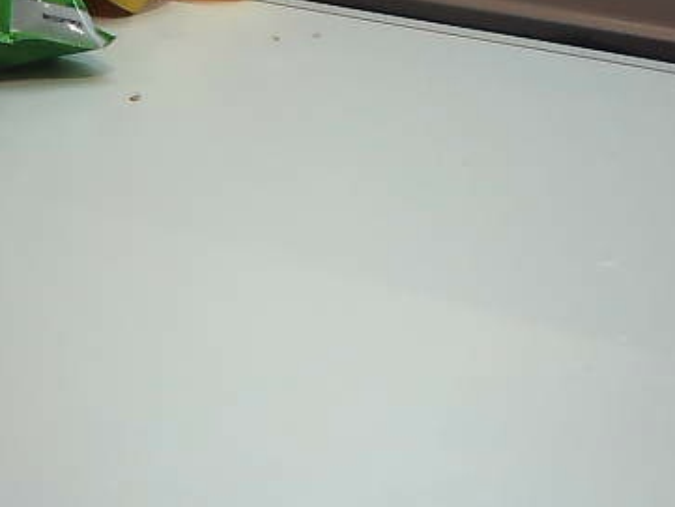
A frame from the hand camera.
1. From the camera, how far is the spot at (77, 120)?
Approximately 46.2cm
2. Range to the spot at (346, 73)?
Approximately 55.7cm
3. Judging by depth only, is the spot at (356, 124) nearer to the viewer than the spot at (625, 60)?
Yes
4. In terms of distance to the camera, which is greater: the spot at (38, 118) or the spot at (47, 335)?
The spot at (38, 118)
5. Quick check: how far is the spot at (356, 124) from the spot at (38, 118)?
Approximately 17.9cm
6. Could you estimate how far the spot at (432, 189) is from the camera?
Approximately 43.8cm
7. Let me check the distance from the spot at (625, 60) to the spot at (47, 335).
Approximately 46.5cm
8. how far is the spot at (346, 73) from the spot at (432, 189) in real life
Approximately 15.1cm
